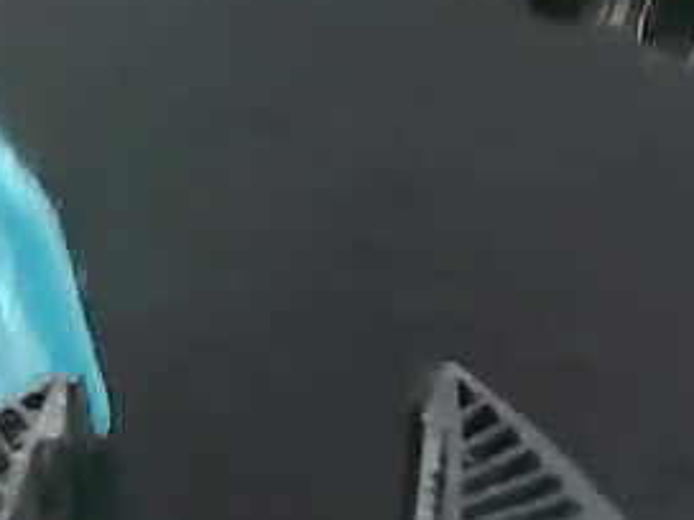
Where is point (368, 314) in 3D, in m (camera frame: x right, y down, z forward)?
(0.006, 0.016, 0.348)

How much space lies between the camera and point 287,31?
0.414m

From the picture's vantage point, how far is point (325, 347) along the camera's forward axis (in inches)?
13.33

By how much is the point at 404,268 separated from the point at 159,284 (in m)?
0.076

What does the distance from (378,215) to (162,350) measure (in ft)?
0.283

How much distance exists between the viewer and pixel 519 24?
437 millimetres

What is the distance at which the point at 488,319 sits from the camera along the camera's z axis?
35.4cm

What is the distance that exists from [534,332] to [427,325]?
0.104 ft

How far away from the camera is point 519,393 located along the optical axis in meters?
0.341

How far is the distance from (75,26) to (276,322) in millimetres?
138

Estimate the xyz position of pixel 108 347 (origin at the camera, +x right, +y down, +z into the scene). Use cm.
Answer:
(-6.7, 2.5, 32.4)

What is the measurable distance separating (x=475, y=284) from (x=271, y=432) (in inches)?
3.27

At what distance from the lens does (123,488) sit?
0.982 feet

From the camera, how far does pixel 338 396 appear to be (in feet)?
1.081

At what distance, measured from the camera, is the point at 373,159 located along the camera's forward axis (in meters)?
0.385

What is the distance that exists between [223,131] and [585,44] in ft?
0.468

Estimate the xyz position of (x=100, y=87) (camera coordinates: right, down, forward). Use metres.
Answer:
(-0.083, -0.058, 0.382)

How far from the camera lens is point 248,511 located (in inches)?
11.95
